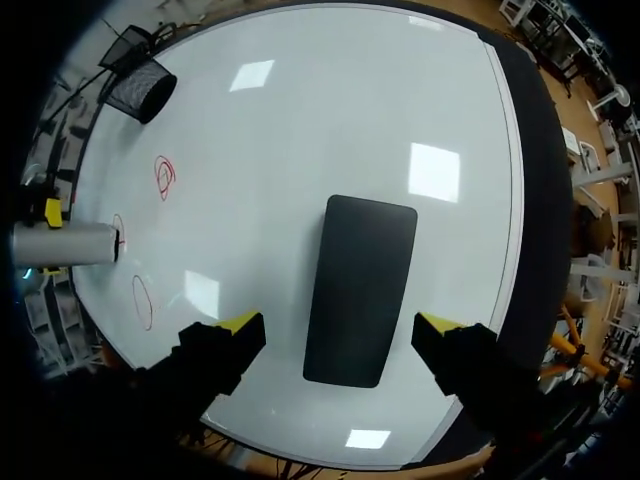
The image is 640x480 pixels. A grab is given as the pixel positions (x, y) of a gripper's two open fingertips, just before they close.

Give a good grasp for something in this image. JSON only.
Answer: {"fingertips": [[303, 281], [407, 298]]}

